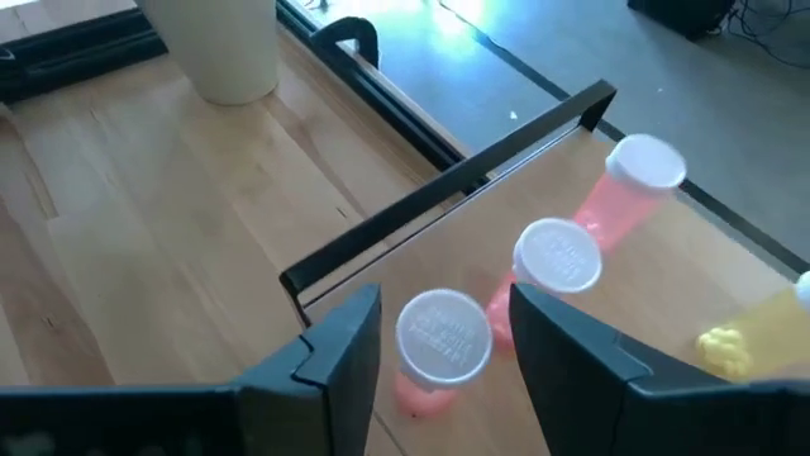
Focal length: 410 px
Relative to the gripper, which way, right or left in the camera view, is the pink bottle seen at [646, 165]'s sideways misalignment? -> right
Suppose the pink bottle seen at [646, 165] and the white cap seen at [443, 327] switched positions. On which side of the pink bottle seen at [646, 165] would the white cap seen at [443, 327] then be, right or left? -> right
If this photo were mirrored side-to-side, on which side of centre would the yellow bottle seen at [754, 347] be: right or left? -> left
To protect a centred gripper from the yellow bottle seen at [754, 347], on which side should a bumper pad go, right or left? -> right
